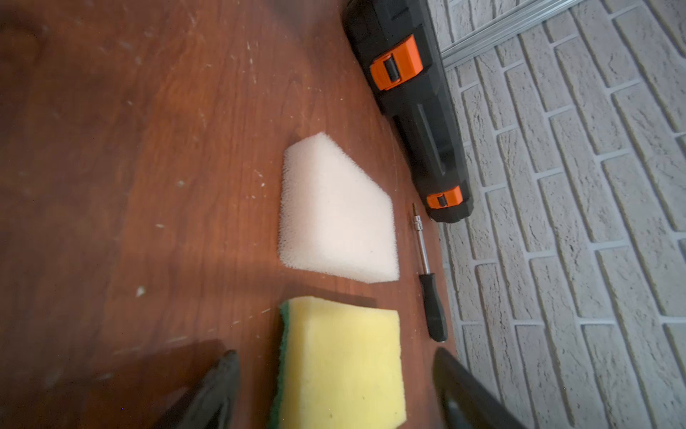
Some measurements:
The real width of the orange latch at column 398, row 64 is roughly 3.8 centimetres.
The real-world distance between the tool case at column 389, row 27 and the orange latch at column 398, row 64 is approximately 3.6 centimetres.
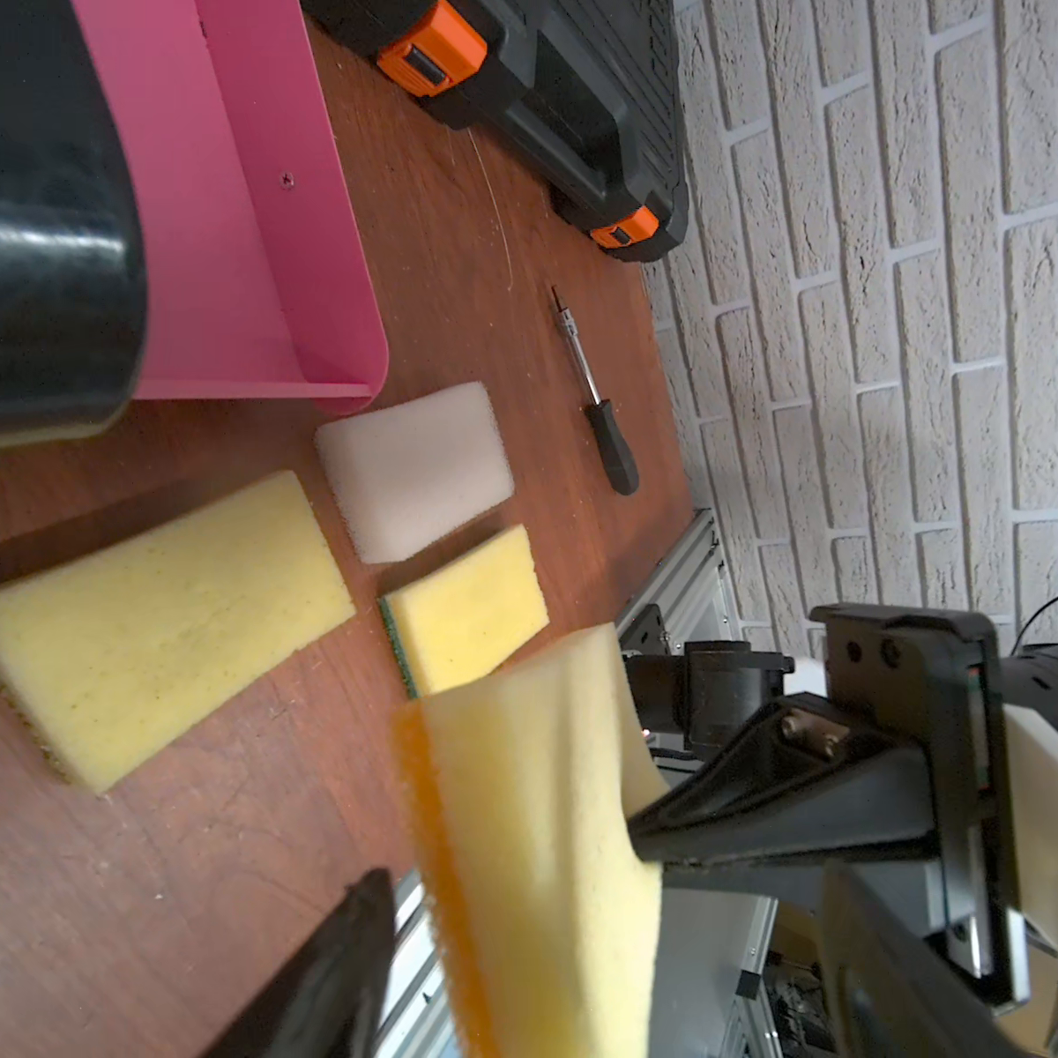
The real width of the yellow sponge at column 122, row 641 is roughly 6.8 centimetres.
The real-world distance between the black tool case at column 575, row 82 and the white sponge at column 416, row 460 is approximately 27.2 centimetres.
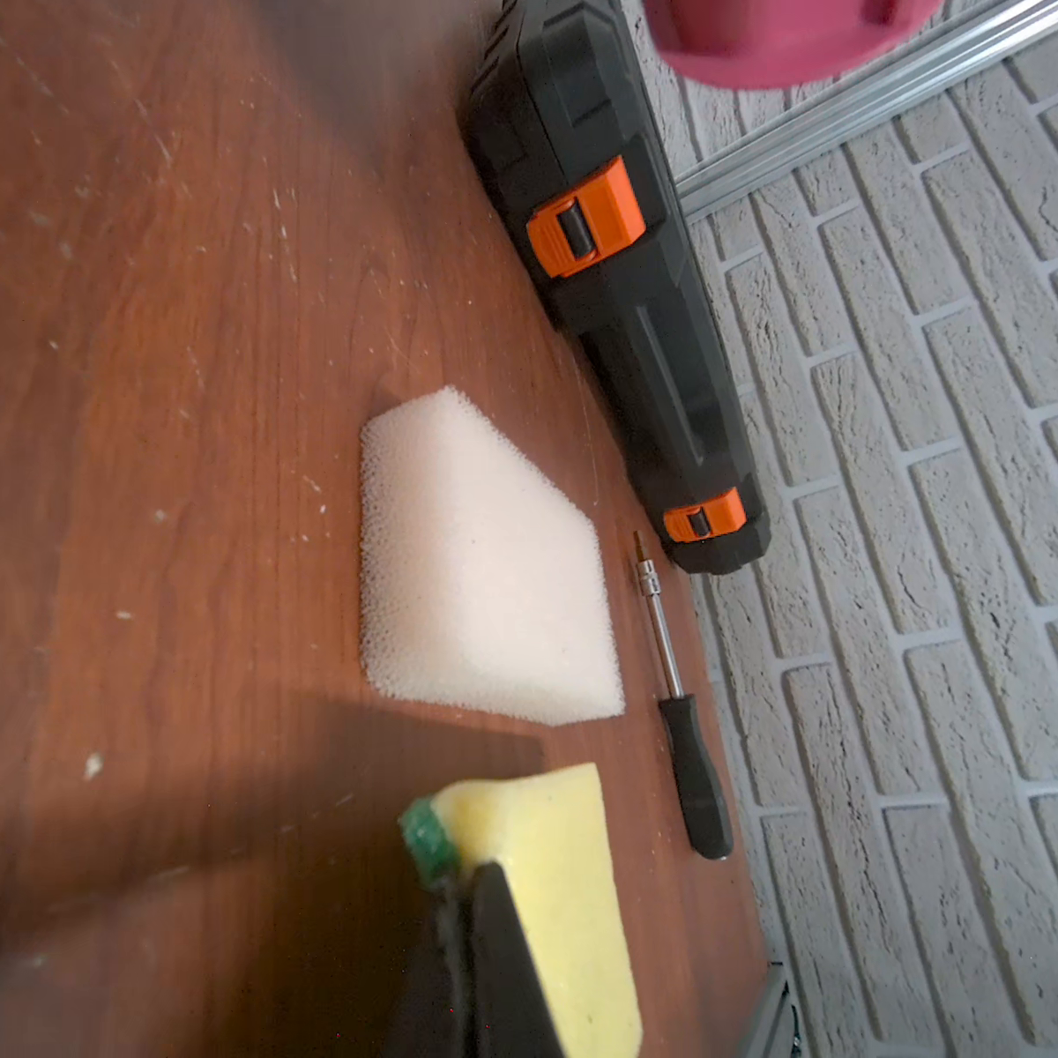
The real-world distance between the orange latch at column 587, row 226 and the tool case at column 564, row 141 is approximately 3.8 centimetres.
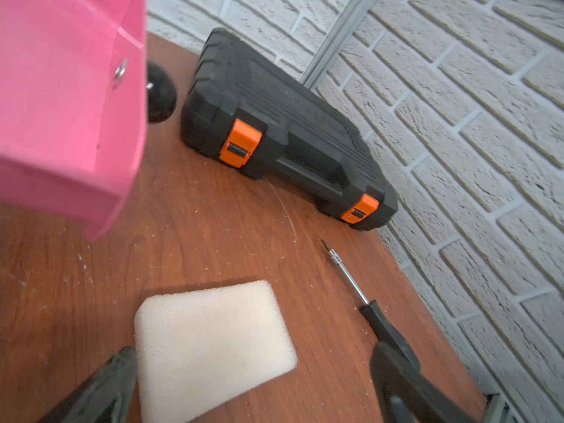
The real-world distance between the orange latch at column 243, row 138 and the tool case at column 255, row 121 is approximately 2.4 centimetres.
